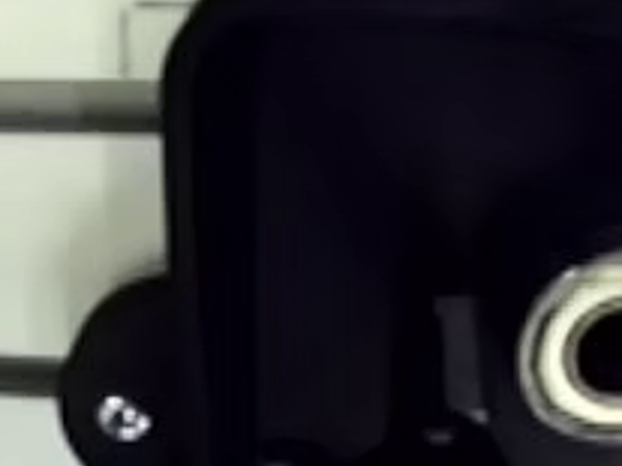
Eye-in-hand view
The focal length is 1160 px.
- how far the spot at pixel [458, 82] from the spot at pixel [458, 22]
Measure in centimetres. Roughly is fine.
- 1 cm
- how far the spot at pixel [323, 254] from the spot at pixel [283, 356]
Measure in centimetres. Roughly is fine.
- 2 cm
- how far the spot at pixel [31, 91] from the spot at pixel [332, 329]
Measure in centimetres. Roughly is fine.
- 6 cm
- How far back from the lens is the spot at pixel [329, 254] in centimetres? Roughly is fine.
- 18 cm
